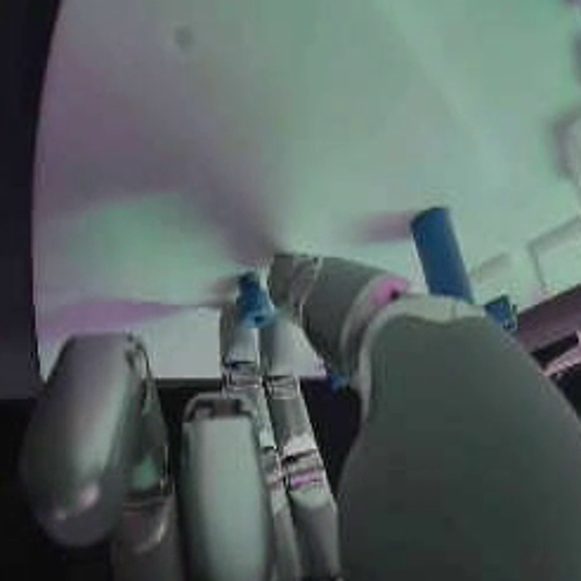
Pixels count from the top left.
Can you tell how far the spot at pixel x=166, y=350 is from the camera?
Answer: Around 7.4 inches.
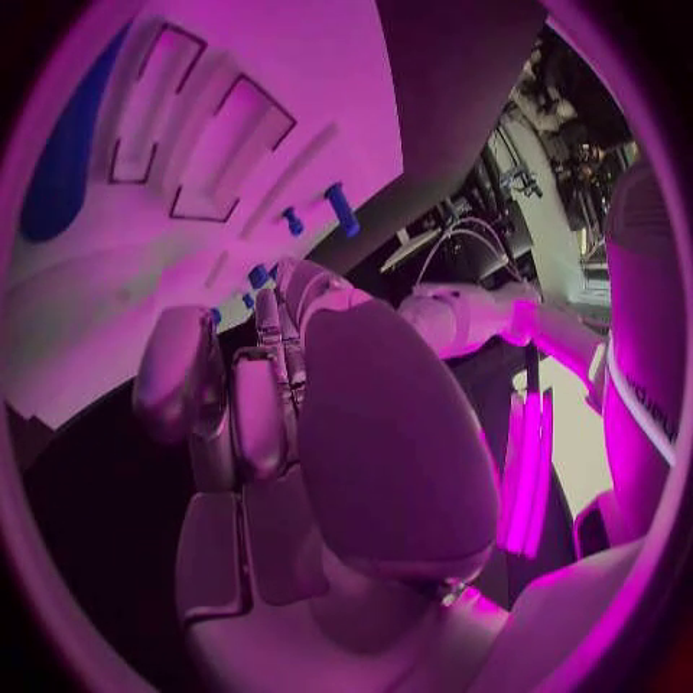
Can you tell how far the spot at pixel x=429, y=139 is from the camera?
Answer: Around 6.8 inches.
